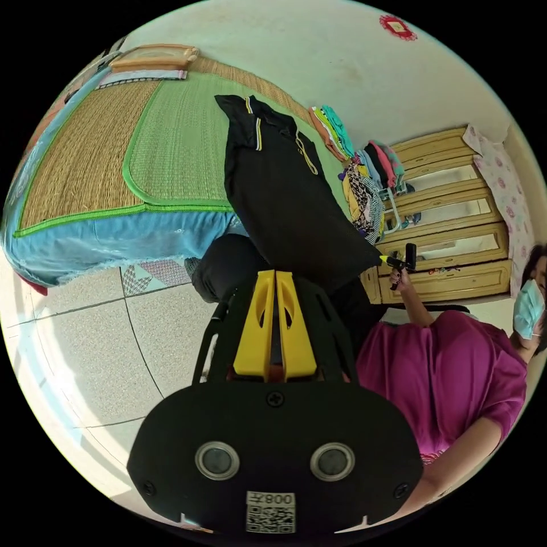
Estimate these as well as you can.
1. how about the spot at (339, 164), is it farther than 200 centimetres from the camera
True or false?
False
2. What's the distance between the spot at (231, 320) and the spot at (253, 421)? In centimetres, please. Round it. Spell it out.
Five centimetres
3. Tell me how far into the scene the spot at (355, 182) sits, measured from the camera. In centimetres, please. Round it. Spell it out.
Ninety-seven centimetres
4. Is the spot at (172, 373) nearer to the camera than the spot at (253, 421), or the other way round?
The spot at (253, 421)
